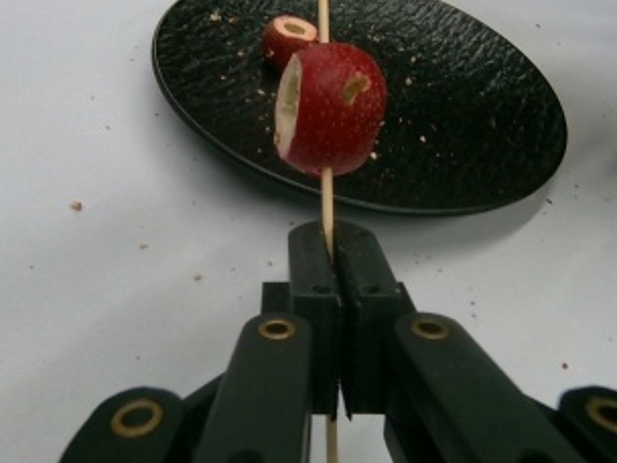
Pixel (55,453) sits 4.5 inches from the camera.
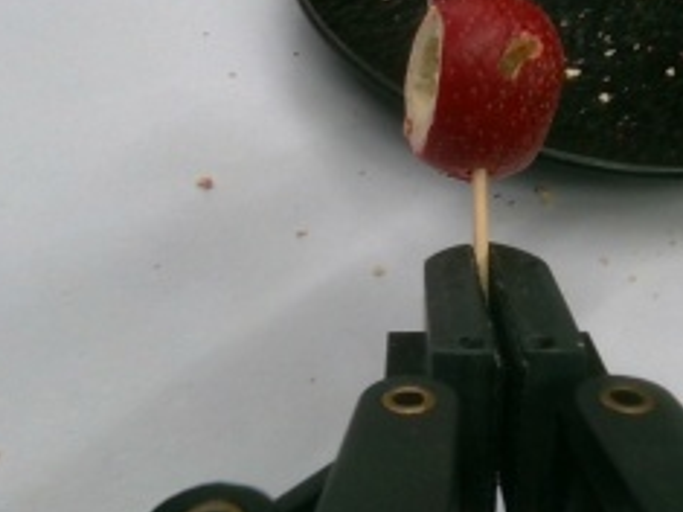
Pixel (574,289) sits 6.4 inches from the camera.
